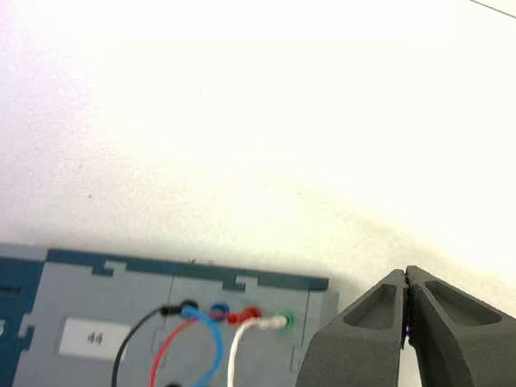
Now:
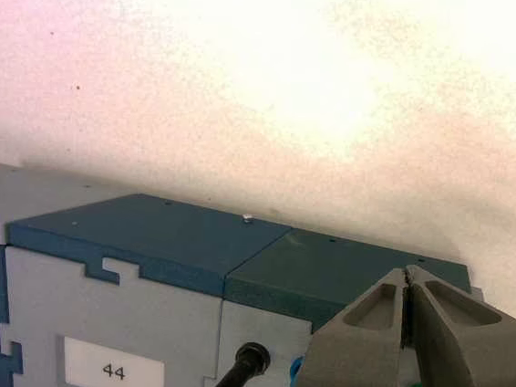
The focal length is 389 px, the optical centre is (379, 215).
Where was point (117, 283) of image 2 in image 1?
[111, 275]
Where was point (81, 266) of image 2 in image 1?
[90, 268]
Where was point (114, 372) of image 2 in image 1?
[95, 339]
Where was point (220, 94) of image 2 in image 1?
[181, 194]
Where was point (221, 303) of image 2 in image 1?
[173, 279]
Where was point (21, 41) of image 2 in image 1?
[59, 172]
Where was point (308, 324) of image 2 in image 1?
[221, 284]
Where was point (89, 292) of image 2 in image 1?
[93, 284]
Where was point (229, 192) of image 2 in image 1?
[181, 252]
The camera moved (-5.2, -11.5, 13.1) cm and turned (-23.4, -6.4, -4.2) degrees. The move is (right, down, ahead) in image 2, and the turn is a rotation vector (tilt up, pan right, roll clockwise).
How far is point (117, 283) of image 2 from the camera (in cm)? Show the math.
Match in image 1: (111, 275)
Lens distortion: small
Without the rotation = (111, 275) rotated by (23.4, 6.4, 4.2) degrees = (166, 97)
Parallax in y = 97 − 283 = -186 px
Pixels from centre = 97 − 215 = -118 px
Depth = (focal length × move down − pixels from centre × move ahead) / parallax = (389 × (-11.5) − (-118) × 13.1) / (-186) = (-4473.5 − (-1545.8)) / (-186) = -2927.7 / (-186) = 15.7 cm
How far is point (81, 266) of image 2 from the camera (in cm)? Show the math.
Match in image 1: (90, 268)
Lens distortion: small
Without the rotation = (90, 268) rotated by (23.4, 6.4, 4.2) degrees = (146, 89)
Parallax in y = 89 − 266 = -177 px
Pixels from centre = 89 − 215 = -126 px
Depth = (focal length × move down − pixels from centre × move ahead) / parallax = (389 × (-11.5) − (-126) × 13.1) / (-177) = (-4473.5 − (-1650.6)) / (-177) = -2822.9 / (-177) = 15.9 cm
